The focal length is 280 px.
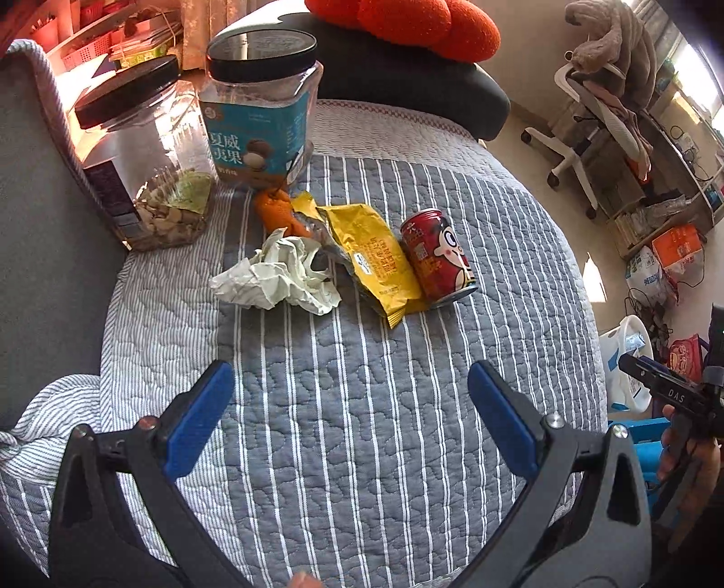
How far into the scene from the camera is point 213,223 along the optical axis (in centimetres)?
25.1

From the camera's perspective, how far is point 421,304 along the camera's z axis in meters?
0.26

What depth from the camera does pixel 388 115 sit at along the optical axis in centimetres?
38.4

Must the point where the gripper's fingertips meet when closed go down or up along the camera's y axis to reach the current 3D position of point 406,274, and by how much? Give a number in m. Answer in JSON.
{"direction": "up", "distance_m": 0.045}

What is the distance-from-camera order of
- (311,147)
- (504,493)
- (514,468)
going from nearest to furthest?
1. (514,468)
2. (504,493)
3. (311,147)

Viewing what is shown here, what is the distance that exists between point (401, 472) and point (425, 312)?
0.503 ft

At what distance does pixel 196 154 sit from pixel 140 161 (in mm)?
116

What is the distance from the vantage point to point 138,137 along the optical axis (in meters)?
0.14

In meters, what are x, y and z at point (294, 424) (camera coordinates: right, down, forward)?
(-0.043, 0.111, 0.197)

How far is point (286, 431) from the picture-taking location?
193mm

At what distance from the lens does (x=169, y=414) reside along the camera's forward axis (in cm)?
6.8

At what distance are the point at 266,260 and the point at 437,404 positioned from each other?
0.634 feet

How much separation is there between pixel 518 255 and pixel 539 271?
45mm

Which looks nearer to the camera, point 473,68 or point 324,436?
point 324,436

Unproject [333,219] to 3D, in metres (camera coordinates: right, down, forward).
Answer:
(-0.013, -0.056, 0.235)

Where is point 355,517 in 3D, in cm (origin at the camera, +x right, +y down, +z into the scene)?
(0.5, 19.4, 17.1)

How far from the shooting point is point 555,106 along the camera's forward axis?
3.706 ft

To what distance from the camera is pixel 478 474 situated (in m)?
0.20

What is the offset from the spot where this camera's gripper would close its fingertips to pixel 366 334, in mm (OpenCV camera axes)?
(16, 8, 111)

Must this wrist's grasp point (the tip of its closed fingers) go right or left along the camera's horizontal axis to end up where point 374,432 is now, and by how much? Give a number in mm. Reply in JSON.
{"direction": "right", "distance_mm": 21}

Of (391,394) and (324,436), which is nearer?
(324,436)

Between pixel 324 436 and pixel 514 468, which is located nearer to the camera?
pixel 514 468

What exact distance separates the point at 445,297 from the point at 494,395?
156mm

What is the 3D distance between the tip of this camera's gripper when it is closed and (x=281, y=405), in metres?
0.11

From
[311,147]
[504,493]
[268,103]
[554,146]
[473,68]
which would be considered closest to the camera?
[268,103]

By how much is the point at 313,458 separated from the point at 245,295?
0.452 feet

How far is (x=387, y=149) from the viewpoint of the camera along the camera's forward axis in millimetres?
338
